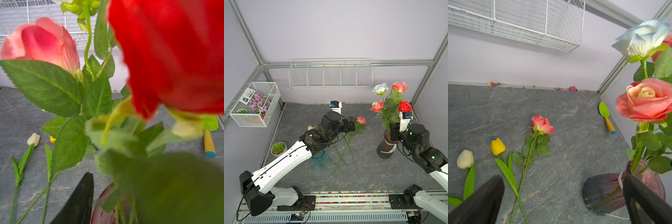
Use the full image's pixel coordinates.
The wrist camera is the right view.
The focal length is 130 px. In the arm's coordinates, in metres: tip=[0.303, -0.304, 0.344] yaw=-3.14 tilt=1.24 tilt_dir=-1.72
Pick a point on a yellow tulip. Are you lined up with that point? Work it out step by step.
Yellow tulip: at (497, 146)
Spot straight below the gripper: (509, 218)
Gap right in the picture ≈ -0.077 m
Gap up in the picture ≈ 0.150 m
Picture right, in the arm's axes = (cos(yaw), sin(yaw)) = (cos(-3.14), sin(-3.14)) = (-1.000, -0.002)
Picture up, in the arm's axes = (-sin(yaw), cos(yaw)) = (0.002, -1.000)
Move = gap right · picture right + gap up · picture up = -0.077 · (-1.000, -0.002) + 0.150 · (0.002, -1.000) = (0.077, -0.150) m
Goal = tip + move = (0.303, -0.304) + (0.077, -0.150) = (0.380, -0.454) m
Length of the move = √(0.077² + (-0.150)²) = 0.169 m
Lined up (within 0.02 m)? 0.169 ≥ 0.02, so no
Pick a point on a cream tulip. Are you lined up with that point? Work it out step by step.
Cream tulip: at (465, 159)
Spot straight below the gripper: (509, 218)
Gap right in the picture ≈ -0.143 m
Gap up in the picture ≈ 0.107 m
Picture right, in the arm's axes = (cos(yaw), sin(yaw)) = (cos(-3.14), sin(-3.14)) = (-1.000, -0.002)
Picture up, in the arm's axes = (-sin(yaw), cos(yaw)) = (0.002, -1.000)
Move = gap right · picture right + gap up · picture up = -0.143 · (-1.000, -0.002) + 0.107 · (0.002, -1.000) = (0.143, -0.107) m
Goal = tip + move = (0.303, -0.304) + (0.143, -0.107) = (0.446, -0.411) m
Length of the move = √(0.143² + (-0.107)²) = 0.179 m
Lined up (within 0.02 m)? 0.179 ≥ 0.02, so no
